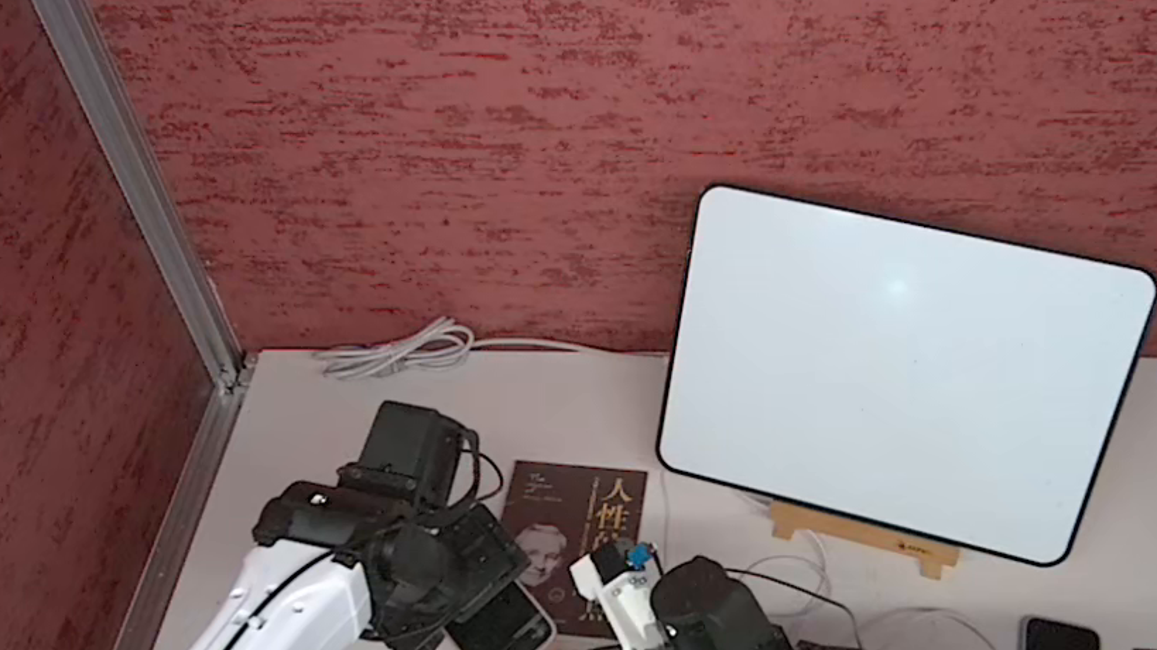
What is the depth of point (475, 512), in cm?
79.2
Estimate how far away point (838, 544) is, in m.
1.03
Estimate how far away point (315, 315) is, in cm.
121.4
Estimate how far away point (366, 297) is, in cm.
120.2
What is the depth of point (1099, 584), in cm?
105.1
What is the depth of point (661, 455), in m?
1.06
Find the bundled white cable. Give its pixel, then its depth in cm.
(435, 344), 121.8 cm
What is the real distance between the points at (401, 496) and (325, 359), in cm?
61.8
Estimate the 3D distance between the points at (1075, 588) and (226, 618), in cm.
82.3
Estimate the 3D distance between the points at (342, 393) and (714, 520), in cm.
47.3
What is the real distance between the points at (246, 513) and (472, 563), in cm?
45.0
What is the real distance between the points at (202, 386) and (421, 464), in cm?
72.1
